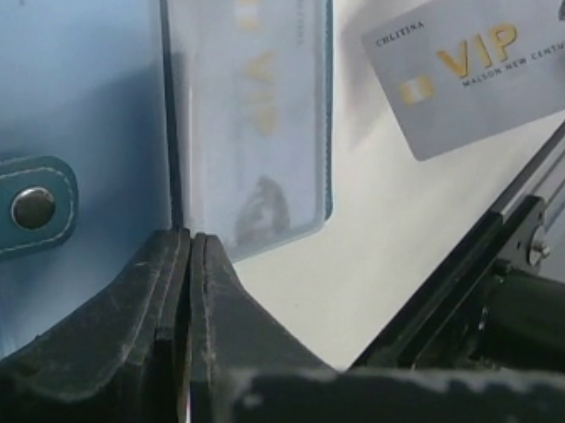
If I stand where the camera is, which way do I move my hand to go from the snap stud at (27,207) to the sleeved card at (254,104), right or left? right
Slicing the image top to bottom at a point between the snap stud at (27,207) and the sleeved card at (254,104), would the snap stud at (27,207) be in the right or left half? left
Which of the sleeved card at (254,104) or the snap stud at (27,207) could a straight wire from the camera reach using the shorter length? the snap stud
In OpenGL-style texture coordinates with v = 0 at the bottom of the image, which has the smaller v, the snap stud at (27,207) or the sleeved card at (254,104)? the snap stud
